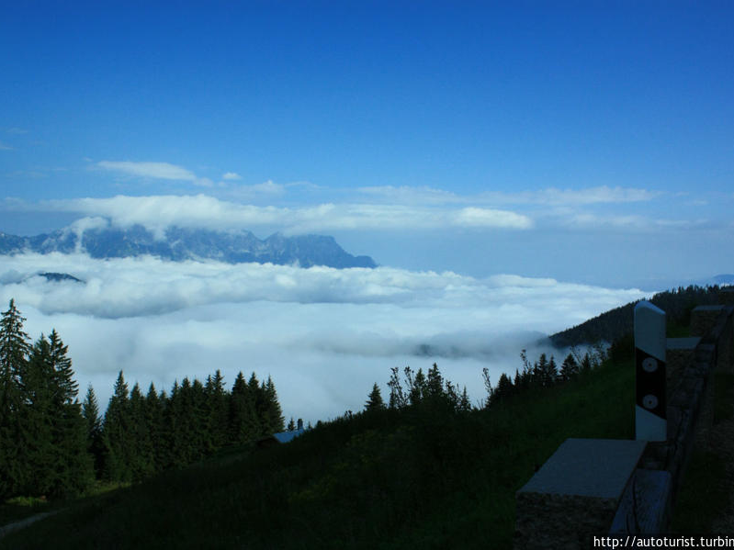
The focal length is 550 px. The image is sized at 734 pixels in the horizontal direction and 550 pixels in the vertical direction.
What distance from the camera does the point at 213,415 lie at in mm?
76028

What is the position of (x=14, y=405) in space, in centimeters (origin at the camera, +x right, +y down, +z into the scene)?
(-2982, 1104, 4592)

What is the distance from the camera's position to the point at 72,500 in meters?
40.4

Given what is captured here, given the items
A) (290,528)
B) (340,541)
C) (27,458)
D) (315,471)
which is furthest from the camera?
(27,458)

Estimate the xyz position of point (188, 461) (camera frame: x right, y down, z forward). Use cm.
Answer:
(-2367, 2477, 7271)

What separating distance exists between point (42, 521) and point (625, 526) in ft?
76.7

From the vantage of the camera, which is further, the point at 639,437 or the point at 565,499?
the point at 639,437

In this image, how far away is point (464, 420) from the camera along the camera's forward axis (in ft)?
27.9

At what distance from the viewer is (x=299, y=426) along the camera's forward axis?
48.0 meters

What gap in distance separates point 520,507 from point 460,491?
14.2 ft

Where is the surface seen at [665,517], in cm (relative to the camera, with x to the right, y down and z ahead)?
(193, 157, 362)

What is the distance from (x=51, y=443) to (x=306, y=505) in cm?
4946

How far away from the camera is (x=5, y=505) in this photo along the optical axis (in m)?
42.1

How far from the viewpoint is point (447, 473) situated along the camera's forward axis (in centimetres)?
772

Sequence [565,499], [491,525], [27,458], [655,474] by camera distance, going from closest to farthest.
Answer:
[565,499] → [655,474] → [491,525] → [27,458]

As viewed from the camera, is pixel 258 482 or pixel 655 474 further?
pixel 258 482

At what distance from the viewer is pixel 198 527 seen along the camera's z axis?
9799mm

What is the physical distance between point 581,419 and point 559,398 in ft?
6.81

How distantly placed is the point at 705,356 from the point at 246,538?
23.6 ft

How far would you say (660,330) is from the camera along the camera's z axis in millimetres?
4651

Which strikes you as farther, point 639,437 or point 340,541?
point 340,541

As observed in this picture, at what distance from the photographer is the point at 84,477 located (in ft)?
170

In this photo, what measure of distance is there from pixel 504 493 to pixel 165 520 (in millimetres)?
7273
